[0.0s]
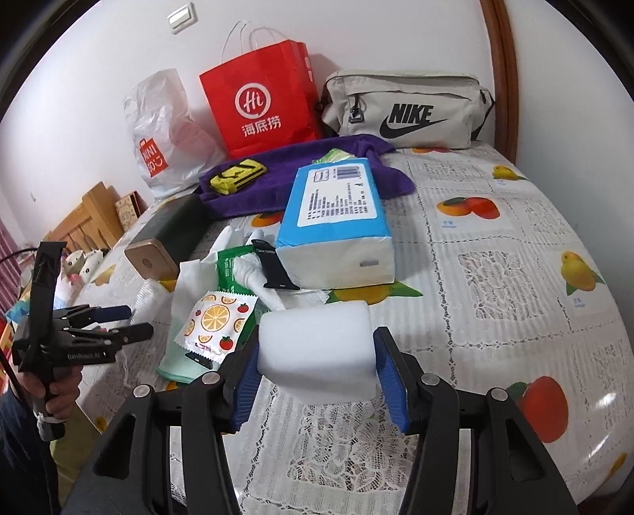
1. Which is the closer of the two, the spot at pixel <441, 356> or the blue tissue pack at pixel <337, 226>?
The spot at pixel <441, 356>.
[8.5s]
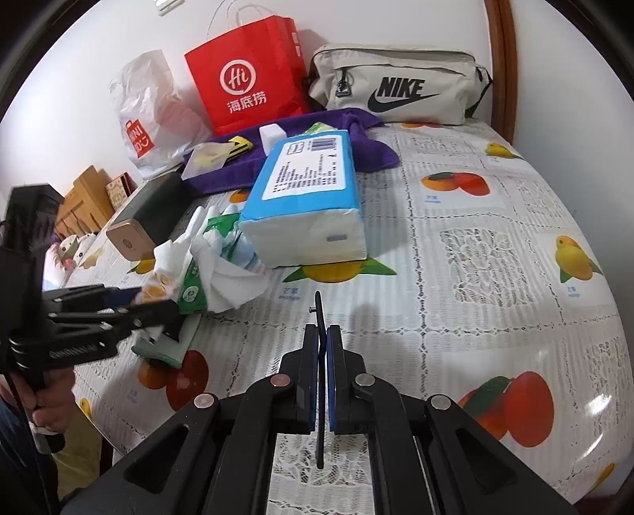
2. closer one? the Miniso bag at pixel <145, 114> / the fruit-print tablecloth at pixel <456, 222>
The fruit-print tablecloth.
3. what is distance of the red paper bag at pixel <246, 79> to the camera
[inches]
Approx. 14.7 inches.
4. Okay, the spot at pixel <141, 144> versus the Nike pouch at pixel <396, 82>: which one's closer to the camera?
The Nike pouch at pixel <396, 82>.
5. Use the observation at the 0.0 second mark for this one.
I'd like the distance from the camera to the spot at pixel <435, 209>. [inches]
Approx. 10.5 inches.
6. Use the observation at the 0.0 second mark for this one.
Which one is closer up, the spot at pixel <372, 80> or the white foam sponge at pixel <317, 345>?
The white foam sponge at pixel <317, 345>.
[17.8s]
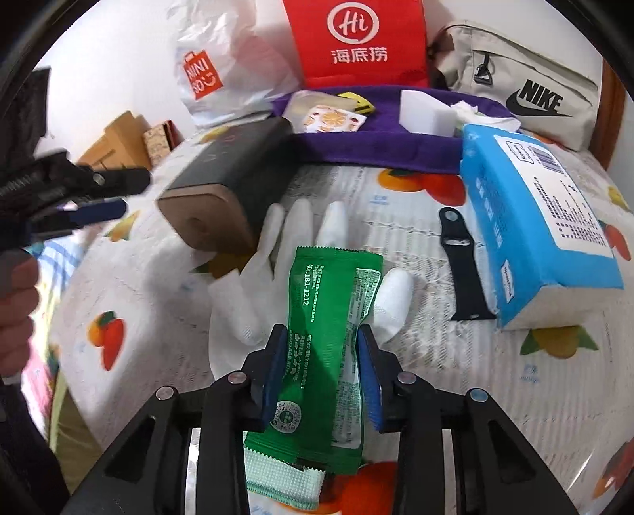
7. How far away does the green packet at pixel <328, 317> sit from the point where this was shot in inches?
Approx. 4.8 inches.
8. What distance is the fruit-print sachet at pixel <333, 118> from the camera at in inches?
Approx. 9.7 inches.
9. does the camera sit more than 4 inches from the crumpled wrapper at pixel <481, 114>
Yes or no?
Yes.
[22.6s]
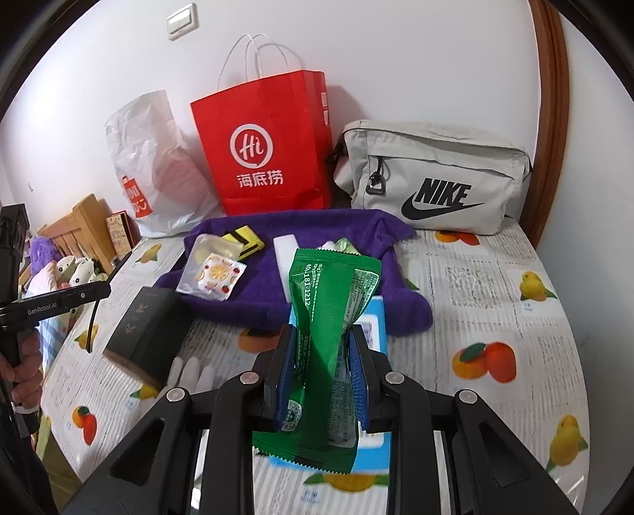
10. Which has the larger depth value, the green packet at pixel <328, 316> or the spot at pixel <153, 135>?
The spot at pixel <153, 135>.
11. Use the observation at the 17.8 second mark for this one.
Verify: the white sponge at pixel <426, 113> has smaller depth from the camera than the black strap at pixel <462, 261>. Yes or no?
No.
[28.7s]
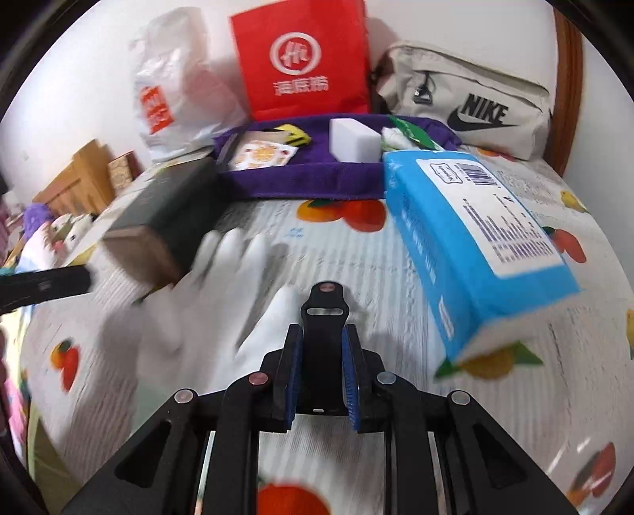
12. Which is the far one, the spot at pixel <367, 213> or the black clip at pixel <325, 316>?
The spot at pixel <367, 213>.
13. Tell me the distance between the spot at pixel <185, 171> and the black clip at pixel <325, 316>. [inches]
Approx. 7.5 inches.
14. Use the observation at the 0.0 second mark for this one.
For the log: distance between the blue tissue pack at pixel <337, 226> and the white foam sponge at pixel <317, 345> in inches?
Approx. 4.3 inches.
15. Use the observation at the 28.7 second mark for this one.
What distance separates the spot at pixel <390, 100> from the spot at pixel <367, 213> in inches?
Approx. 11.4 inches.
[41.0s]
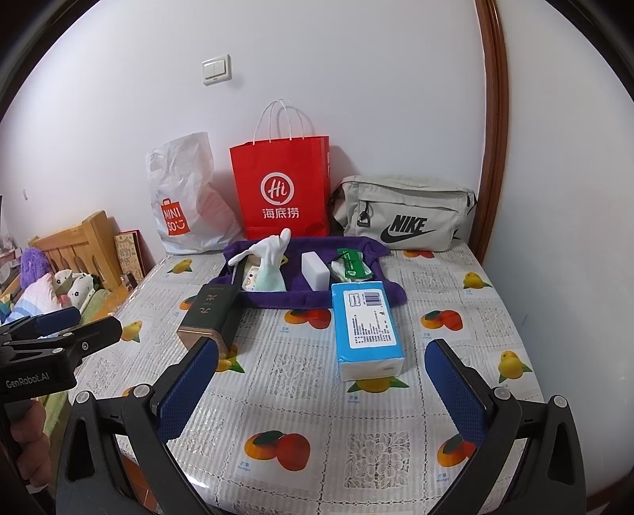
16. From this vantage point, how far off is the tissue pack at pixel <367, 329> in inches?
Approx. 13.0 inches.
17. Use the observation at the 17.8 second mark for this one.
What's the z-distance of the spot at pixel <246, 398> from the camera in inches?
Approx. 2.7 inches.
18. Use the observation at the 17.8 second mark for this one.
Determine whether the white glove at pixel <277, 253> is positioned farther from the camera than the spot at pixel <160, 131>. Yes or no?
No.
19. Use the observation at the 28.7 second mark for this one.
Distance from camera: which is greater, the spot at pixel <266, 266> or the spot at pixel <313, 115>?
The spot at pixel <313, 115>.
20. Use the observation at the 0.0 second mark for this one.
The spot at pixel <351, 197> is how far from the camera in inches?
Approx. 8.2 inches.
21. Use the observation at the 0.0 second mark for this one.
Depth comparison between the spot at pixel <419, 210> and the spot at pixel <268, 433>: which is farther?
The spot at pixel <419, 210>.
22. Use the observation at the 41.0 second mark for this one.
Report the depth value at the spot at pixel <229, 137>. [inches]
Approx. 23.7 inches.
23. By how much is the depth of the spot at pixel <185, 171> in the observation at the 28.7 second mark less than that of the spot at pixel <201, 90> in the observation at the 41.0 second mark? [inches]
12.5 inches.
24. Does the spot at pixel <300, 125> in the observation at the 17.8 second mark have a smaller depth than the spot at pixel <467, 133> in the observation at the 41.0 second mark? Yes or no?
Yes.
